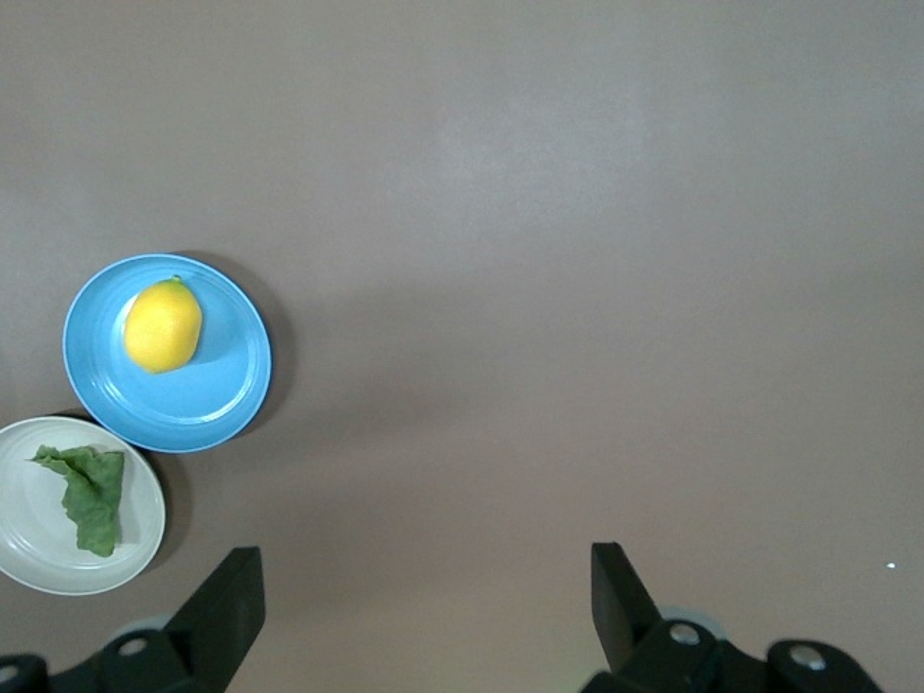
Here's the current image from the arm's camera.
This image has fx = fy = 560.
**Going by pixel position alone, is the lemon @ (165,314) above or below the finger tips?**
Above.

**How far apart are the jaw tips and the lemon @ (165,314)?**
42.8 centimetres.

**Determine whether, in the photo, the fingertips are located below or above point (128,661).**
Above.

